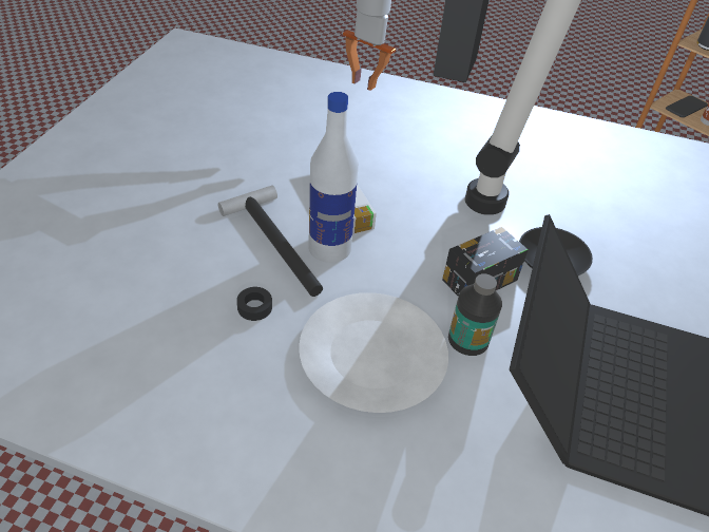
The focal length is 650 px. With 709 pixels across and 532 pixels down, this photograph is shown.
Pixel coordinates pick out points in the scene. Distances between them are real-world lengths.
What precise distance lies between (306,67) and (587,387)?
40.65 inches

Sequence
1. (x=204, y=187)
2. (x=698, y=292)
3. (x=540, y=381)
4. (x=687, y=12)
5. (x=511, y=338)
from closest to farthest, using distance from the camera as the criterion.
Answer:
(x=540, y=381), (x=511, y=338), (x=698, y=292), (x=204, y=187), (x=687, y=12)

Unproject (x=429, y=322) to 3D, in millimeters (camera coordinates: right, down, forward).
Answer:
(118, 89, 1029)

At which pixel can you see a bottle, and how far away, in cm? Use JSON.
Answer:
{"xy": [475, 317], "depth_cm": 94.6}

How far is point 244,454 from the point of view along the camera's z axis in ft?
2.836

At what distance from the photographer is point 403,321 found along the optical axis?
3.398ft

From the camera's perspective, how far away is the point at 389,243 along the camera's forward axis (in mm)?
1175

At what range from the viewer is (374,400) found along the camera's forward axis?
3.033 feet

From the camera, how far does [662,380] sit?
984 mm

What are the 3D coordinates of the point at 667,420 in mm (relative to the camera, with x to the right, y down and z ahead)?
(439, 217, 936)

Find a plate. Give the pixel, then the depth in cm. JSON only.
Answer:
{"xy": [374, 353], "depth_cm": 99.4}

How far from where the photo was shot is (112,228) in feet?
3.788

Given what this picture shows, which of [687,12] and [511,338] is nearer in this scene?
[511,338]

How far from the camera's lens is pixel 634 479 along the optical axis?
34.18 inches

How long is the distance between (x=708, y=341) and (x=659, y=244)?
235 millimetres

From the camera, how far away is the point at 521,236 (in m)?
1.164

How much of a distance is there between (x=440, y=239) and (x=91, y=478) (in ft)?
2.277

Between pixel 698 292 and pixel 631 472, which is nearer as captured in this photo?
pixel 631 472

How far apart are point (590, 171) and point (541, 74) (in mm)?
389

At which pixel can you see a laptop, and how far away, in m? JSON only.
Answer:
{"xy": [623, 391], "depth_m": 0.966}
